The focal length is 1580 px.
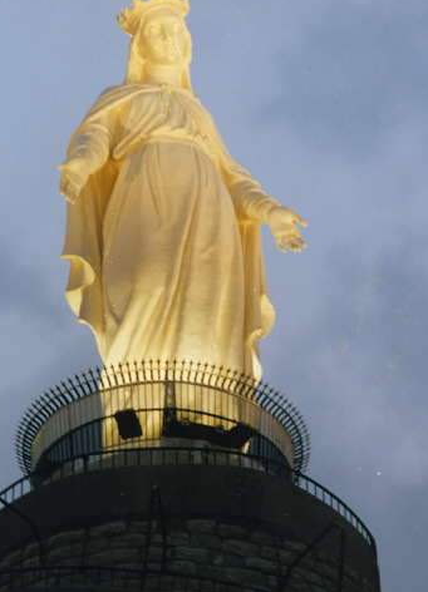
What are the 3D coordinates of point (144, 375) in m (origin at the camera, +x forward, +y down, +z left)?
(21.06, 1.06, 0.92)

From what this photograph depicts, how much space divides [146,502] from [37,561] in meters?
1.48

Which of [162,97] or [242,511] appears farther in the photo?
[162,97]

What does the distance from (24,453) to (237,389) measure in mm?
3068

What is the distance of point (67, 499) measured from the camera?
1903 cm

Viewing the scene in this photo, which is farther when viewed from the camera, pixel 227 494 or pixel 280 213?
pixel 280 213

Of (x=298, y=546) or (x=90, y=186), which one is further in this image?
(x=90, y=186)

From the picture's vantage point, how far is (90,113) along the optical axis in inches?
943

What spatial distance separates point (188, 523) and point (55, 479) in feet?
6.22

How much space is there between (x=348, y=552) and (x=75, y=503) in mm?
3488

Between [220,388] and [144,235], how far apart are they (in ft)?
8.70

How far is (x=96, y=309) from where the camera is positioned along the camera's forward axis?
2243 centimetres

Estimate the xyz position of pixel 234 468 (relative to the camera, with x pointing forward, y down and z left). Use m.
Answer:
(19.19, 2.10, -0.25)

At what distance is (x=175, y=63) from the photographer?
2551 cm

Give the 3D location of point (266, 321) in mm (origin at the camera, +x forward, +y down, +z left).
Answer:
(23274, 378, -774)

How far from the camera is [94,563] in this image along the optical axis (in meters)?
18.3

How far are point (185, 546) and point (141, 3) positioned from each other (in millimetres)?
10644

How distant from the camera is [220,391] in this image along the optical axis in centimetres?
2101

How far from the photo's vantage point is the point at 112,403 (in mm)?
20876

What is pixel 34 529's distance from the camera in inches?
718

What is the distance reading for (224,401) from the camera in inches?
825
